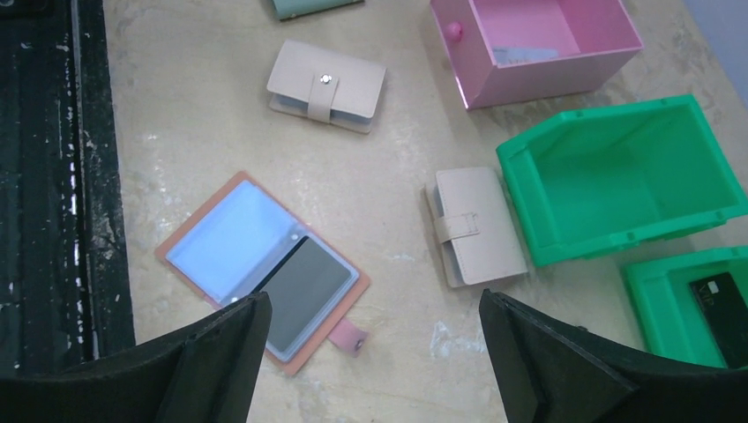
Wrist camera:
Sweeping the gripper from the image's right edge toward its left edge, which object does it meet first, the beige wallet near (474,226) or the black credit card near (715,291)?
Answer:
the black credit card
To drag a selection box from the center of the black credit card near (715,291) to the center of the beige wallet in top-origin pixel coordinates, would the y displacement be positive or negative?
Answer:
negative
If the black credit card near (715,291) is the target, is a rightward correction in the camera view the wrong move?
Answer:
no
